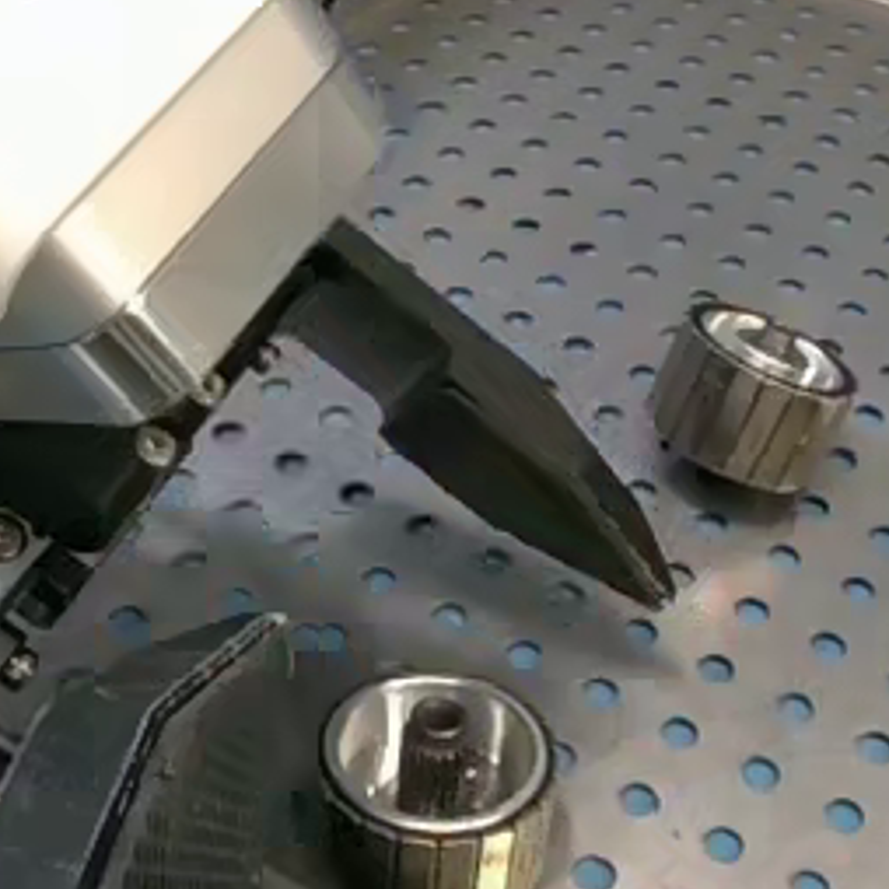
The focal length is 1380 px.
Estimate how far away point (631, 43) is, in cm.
37.5
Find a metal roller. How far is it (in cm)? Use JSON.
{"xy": [747, 397], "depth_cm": 24.7}
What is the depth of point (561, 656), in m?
0.24
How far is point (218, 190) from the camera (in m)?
0.12
